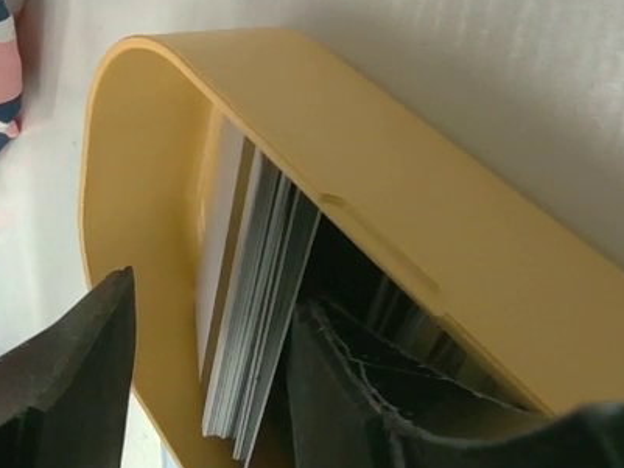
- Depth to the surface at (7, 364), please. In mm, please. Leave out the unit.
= 88
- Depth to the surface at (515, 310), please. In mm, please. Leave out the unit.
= 98
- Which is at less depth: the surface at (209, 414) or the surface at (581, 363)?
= surface at (581, 363)
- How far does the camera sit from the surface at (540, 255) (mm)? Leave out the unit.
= 111
